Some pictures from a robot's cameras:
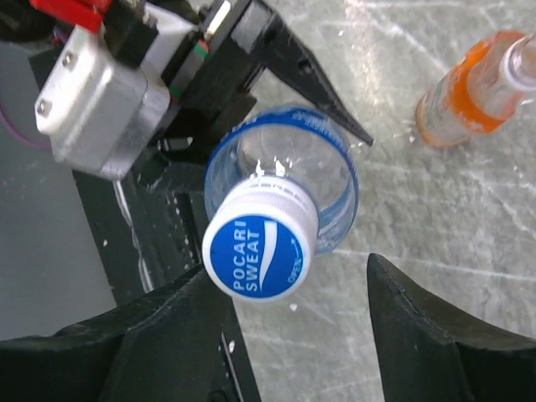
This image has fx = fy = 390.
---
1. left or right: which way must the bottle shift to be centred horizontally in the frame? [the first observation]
Left
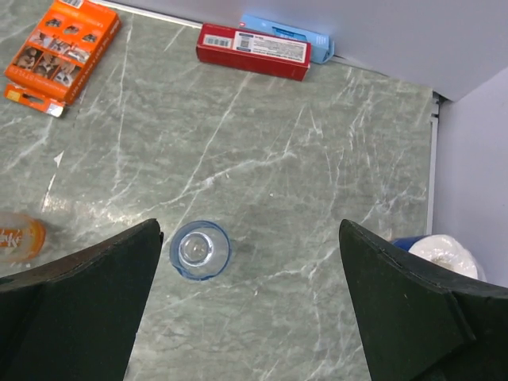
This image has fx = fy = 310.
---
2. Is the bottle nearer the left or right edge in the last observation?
Left
